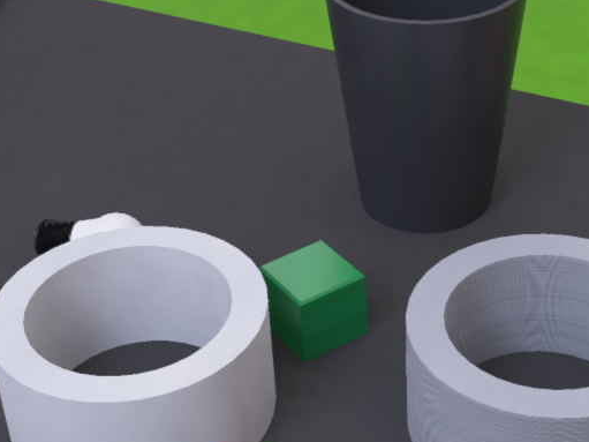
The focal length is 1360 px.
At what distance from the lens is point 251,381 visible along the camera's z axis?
490mm

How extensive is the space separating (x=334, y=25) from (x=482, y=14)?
65mm

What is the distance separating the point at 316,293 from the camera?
20.84 inches

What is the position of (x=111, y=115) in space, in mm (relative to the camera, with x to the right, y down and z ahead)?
(-95, -55, 712)

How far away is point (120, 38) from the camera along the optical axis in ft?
2.57

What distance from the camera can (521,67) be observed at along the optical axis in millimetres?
2420

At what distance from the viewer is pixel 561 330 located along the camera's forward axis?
53.2cm

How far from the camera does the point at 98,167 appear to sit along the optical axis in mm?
671

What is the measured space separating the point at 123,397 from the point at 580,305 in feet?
0.59

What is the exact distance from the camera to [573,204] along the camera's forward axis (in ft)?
2.04

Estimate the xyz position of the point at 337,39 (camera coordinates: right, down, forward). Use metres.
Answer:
(0.018, -0.076, 0.572)

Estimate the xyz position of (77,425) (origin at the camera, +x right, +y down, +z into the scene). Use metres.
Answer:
(-0.074, 0.070, 0.469)

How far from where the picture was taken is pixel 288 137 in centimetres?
68.4

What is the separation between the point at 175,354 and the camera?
55.2 centimetres
